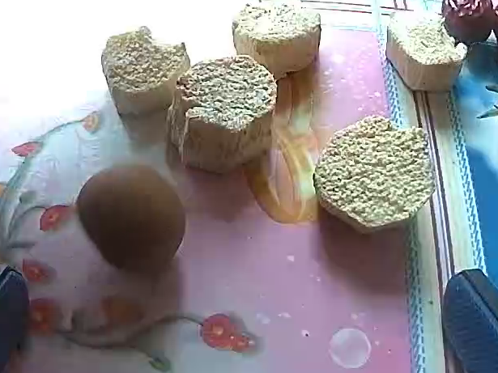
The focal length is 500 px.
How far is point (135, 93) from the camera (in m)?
0.134
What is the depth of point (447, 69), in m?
0.139
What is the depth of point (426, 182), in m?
0.112
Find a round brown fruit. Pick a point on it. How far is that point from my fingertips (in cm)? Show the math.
Where the fingertips would meet: at (235, 270), depth ≈ 13.1 cm
Round brown fruit: at (127, 209), depth ≈ 11.0 cm
Ahead = object depth - fingertip depth = 11.0 - 13.1 = -2.1 cm
Right of the fingertips ≈ -2.4 cm
Down from the fingertips ≈ -1.9 cm
Distance = √(ahead² + right² + down²) = √((-2.1)² + (-2.4)² + (-1.9)²) = 3.7 cm
